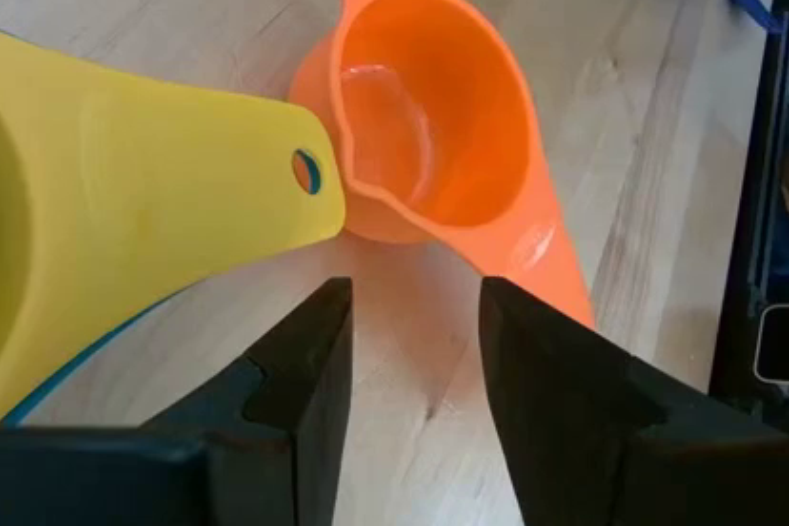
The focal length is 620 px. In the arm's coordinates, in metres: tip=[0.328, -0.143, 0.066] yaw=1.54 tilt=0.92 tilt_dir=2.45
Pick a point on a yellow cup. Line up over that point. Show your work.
Yellow cup: pixel (98, 178)
Spot straight below the gripper: (232, 333)
Error right in the picture ≈ -0.052 m
Error up in the picture ≈ 0.014 m
Picture right, in the arm's axes = (cos(yaw), sin(yaw)) = (cos(1.54), sin(1.54)) = (0.031, 1.000)
Picture up, in the arm's axes = (-sin(yaw), cos(yaw)) = (-1.000, 0.031)
Move = error right × picture right + error up × picture up = -0.052 × (0.031, 1.000) + 0.014 × (-1.000, 0.031) = (-0.016, -0.052) m
Target = tip + move = (0.328, -0.143) + (-0.016, -0.052) = (0.312, -0.195) m
Length of the move = √((-0.016)² + (-0.052)²) = 0.054 m
Already lined up (within 0.02 m)? 0.054 ≥ 0.02, so no
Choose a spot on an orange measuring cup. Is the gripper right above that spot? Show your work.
Orange measuring cup: pixel (412, 88)
Spot straight below the gripper: (232, 333)
Error right in the picture ≈ 0.050 m
Error up in the picture ≈ 0.080 m
Picture right, in the arm's axes = (cos(yaw), sin(yaw)) = (cos(1.54), sin(1.54)) = (0.031, 1.000)
Picture up, in the arm's axes = (-sin(yaw), cos(yaw)) = (-1.000, 0.031)
Move = error right × picture right + error up × picture up = 0.050 × (0.031, 1.000) + 0.080 × (-1.000, 0.031) = (-0.078, 0.052) m
Target = tip + move = (0.328, -0.143) + (-0.078, 0.052) = (0.250, -0.091) m
Length of the move = √((-0.078)² + 0.052²) = 0.094 m
Lined up (within 0.02 m)? 0.094 ≥ 0.02, so no
